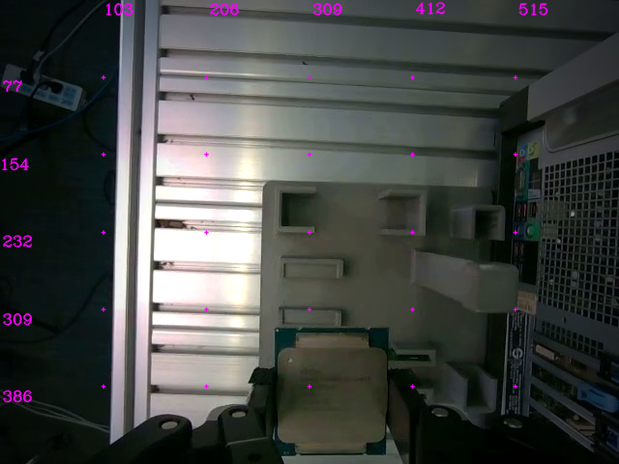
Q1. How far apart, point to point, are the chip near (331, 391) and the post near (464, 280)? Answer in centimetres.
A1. approximately 12.7 cm

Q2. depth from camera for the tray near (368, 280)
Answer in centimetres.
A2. approximately 35.5 cm

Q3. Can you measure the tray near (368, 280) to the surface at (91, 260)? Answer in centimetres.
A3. approximately 104.9 cm

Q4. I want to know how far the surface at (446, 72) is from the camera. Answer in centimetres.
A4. approximately 35.7 cm

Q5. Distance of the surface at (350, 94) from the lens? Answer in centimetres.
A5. approximately 35.5 cm

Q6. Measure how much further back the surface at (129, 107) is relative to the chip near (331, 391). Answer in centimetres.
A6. approximately 20.4 cm

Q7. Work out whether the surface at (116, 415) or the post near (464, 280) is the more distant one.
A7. the surface at (116, 415)

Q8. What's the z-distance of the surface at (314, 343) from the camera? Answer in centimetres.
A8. approximately 14.5 cm

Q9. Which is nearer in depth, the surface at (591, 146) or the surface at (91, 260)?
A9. the surface at (591, 146)

